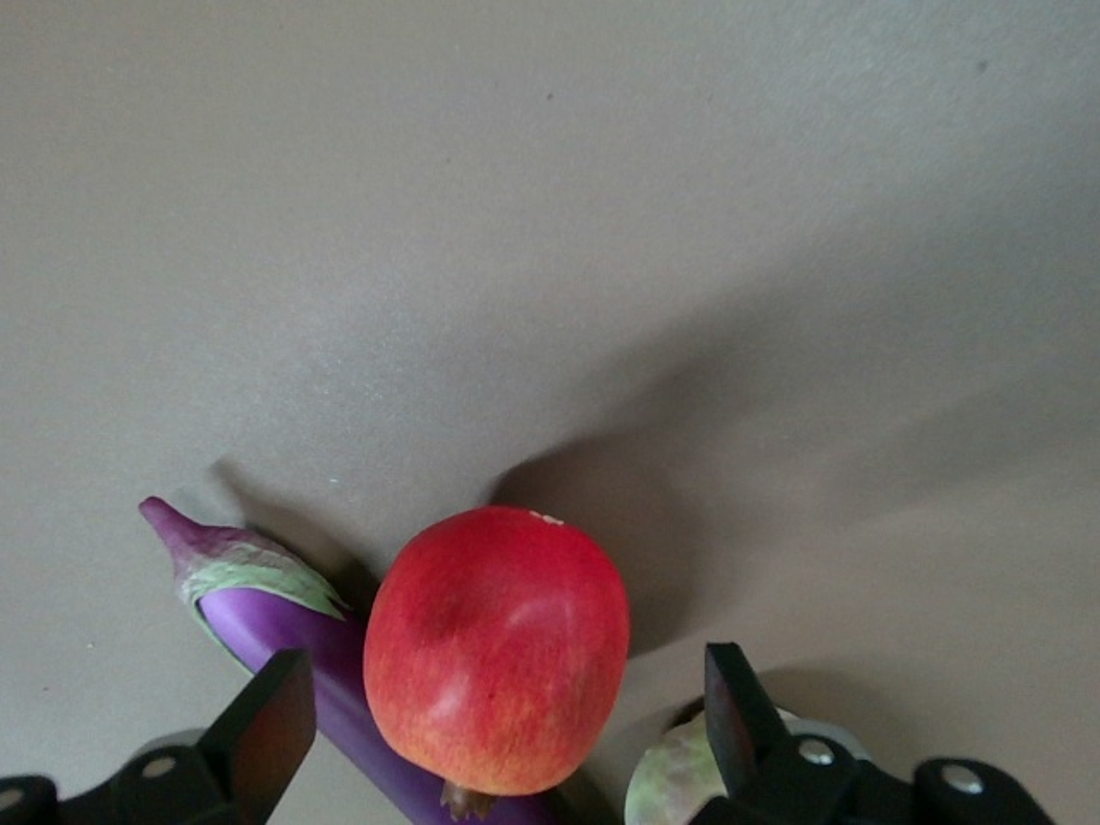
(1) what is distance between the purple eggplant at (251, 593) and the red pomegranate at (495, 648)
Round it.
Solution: 10 cm
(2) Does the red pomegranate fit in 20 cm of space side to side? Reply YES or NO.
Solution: YES
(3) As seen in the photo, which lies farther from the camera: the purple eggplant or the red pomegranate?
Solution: The purple eggplant
